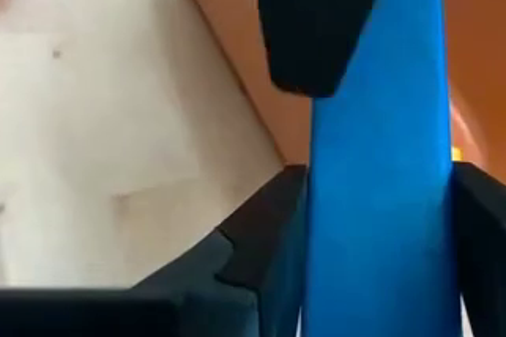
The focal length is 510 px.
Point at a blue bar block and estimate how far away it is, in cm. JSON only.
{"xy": [382, 303], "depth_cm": 9.3}
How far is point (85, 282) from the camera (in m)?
0.222
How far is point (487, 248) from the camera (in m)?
0.078
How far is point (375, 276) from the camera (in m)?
0.094
